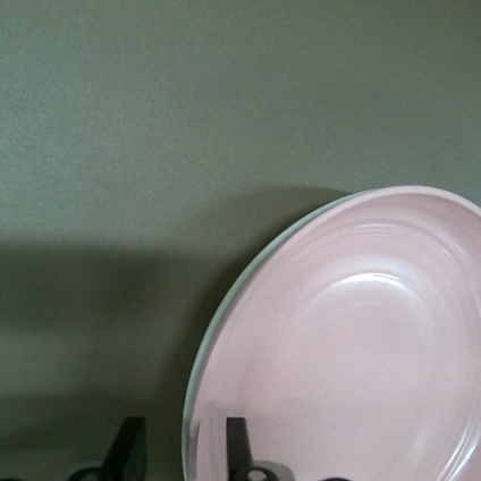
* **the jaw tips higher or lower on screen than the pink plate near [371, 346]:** Lower
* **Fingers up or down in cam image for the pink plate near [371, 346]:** Up
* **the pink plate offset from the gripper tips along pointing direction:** 5 centimeters
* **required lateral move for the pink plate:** Right
